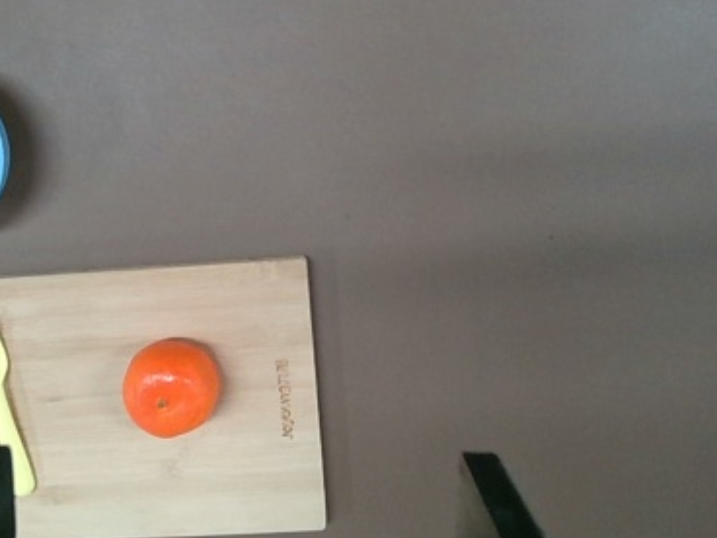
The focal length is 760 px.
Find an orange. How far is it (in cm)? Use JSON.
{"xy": [172, 381], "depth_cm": 57.4}
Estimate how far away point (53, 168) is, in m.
0.625
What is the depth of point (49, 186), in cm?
62.7
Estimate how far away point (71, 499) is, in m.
0.653
